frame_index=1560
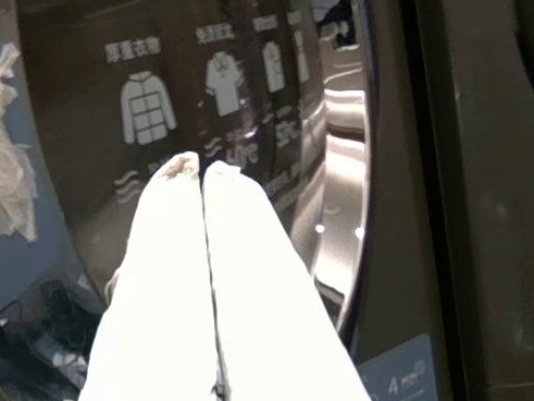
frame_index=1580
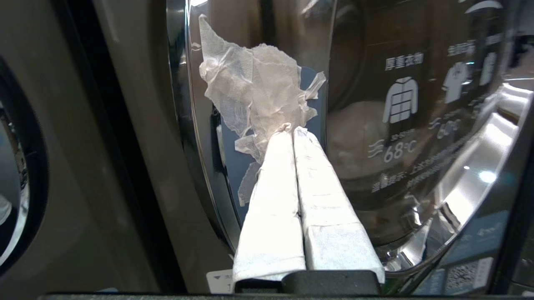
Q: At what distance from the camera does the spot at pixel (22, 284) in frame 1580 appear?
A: approx. 39.6 cm
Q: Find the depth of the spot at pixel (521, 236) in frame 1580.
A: approx. 58.5 cm
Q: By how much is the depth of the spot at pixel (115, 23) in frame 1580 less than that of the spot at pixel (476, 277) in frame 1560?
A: 50.7 cm
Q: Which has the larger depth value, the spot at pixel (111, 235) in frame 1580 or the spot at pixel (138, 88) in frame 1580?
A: the spot at pixel (111, 235) in frame 1580
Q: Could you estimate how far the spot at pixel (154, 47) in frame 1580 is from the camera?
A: approx. 31.5 cm
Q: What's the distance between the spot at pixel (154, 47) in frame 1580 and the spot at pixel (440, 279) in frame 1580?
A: approx. 64.7 cm
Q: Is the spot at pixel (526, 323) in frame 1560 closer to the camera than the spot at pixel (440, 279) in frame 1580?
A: no
